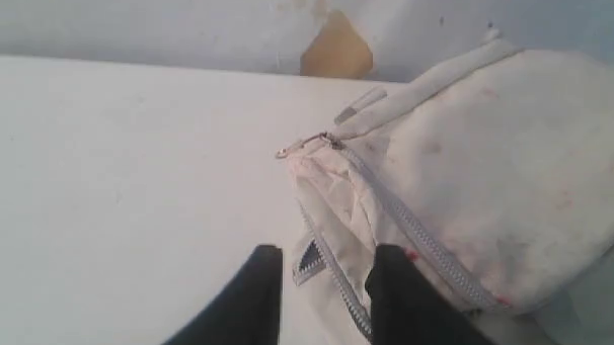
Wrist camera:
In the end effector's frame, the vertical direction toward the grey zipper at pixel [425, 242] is down.
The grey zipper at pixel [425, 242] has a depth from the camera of 15 in.
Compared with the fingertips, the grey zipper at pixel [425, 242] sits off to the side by 3 in right.
